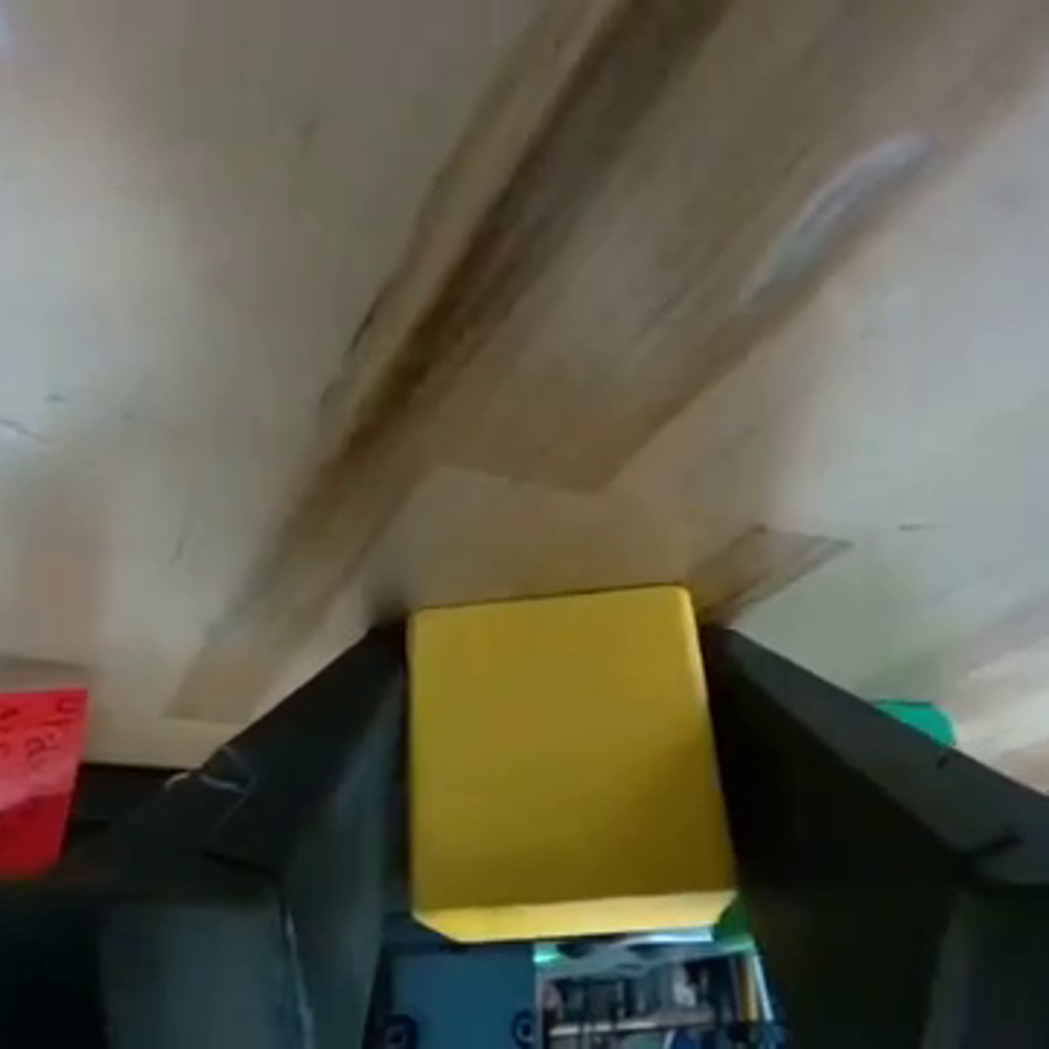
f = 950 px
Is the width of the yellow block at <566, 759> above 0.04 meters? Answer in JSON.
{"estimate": false}
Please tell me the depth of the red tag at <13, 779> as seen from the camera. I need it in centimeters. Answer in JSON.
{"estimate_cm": 11.8}
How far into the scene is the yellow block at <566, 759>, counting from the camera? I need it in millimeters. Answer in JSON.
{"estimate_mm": 91}
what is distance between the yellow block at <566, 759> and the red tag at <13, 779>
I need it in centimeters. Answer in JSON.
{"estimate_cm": 7.3}
